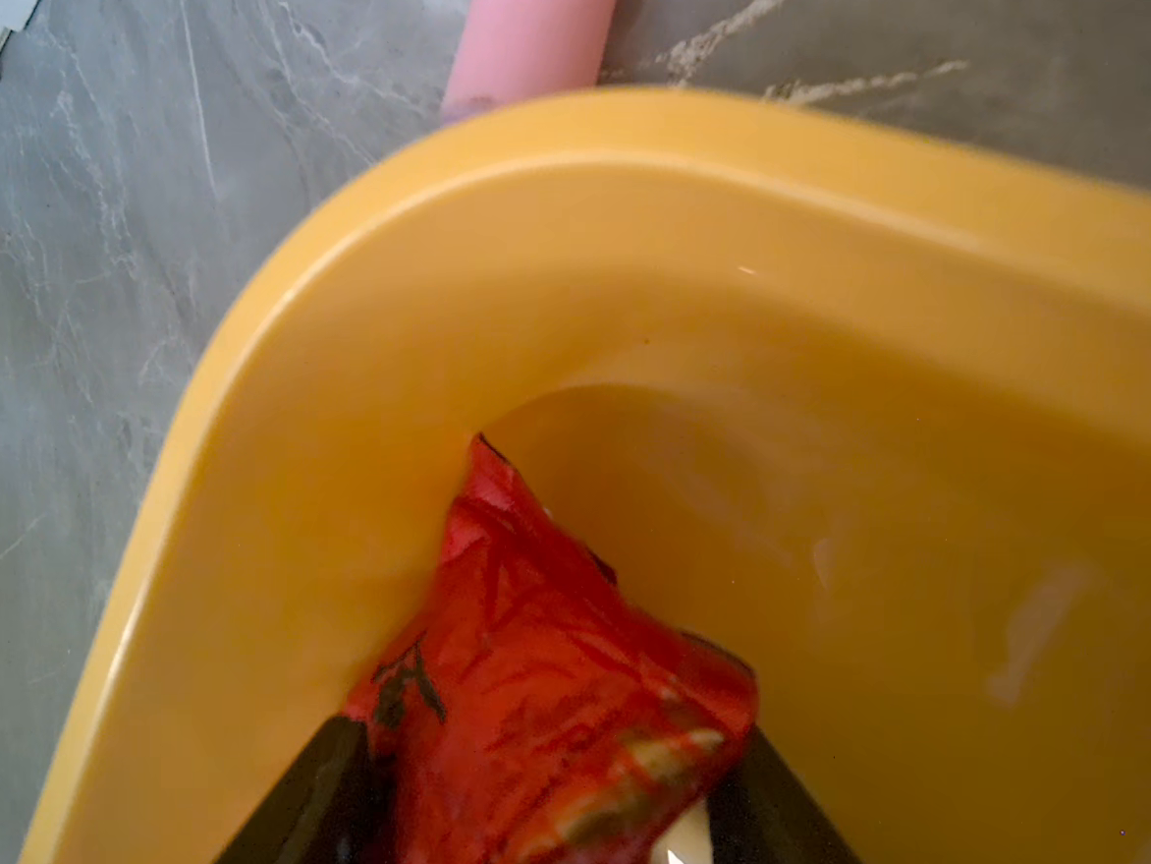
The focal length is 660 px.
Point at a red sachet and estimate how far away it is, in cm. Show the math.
Position in the image: (555, 721)
Edges: (372, 673), (674, 820)
Size in the image = sqrt((674 - 372)^2 + (820 - 673)^2) = 336 px
Physical size: about 4.4 cm
Distance = focal length * physical size / size in the image = 660 * 4.4 / 336 = 8.6 cm
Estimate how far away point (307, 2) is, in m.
0.16
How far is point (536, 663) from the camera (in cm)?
8.3
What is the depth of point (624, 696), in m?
0.08
